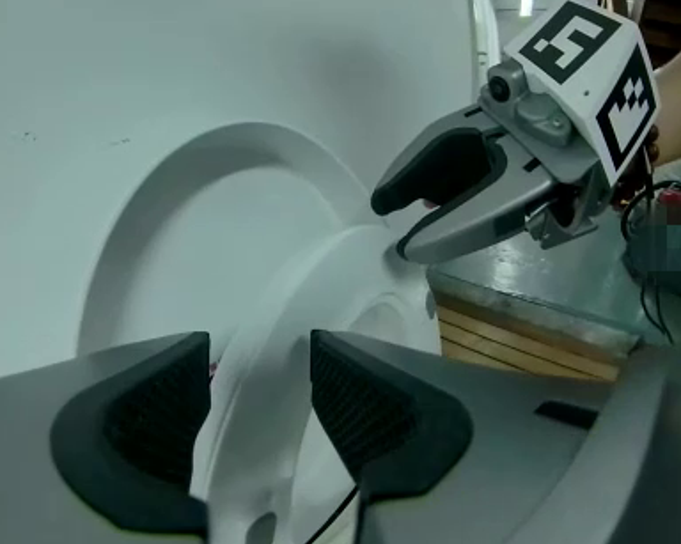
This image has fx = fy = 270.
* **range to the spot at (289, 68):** 24.7 centimeters
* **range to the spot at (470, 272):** 125.5 centimeters
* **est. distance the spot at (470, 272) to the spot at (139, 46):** 136.9 centimeters
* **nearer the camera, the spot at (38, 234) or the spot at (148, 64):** the spot at (38, 234)
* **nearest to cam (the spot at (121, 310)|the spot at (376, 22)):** the spot at (121, 310)
